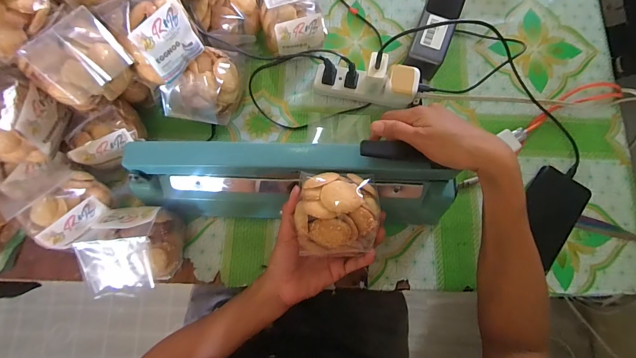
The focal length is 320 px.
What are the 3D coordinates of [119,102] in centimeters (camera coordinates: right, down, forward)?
(-26.2, -10.1, 42.8)

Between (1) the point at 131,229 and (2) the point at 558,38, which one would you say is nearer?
(1) the point at 131,229

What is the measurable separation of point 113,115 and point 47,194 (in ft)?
0.409

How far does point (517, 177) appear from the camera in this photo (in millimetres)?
305

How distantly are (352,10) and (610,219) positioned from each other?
49.7cm

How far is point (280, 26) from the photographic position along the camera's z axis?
438 mm

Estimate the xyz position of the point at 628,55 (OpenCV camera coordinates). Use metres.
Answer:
(0.651, -0.258, 0.681)

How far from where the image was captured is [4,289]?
1.513 ft

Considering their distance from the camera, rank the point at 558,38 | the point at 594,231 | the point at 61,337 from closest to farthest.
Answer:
the point at 594,231 < the point at 558,38 < the point at 61,337

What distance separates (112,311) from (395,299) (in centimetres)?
91.0

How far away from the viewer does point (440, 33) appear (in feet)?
1.559

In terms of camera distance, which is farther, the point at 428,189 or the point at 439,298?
the point at 439,298

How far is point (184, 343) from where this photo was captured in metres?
0.382

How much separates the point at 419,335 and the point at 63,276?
36.83 inches

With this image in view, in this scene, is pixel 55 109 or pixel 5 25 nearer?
pixel 5 25

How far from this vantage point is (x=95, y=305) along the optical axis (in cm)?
101.2

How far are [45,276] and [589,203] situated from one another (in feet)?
2.543

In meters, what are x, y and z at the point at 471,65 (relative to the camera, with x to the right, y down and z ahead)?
(0.248, -0.184, 0.525)

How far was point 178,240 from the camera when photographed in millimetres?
415

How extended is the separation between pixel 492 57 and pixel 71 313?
1305 millimetres

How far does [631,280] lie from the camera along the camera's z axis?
1.470ft

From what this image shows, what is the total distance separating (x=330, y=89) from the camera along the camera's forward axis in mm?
491

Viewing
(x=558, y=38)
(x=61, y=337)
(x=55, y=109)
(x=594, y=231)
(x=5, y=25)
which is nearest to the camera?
(x=5, y=25)
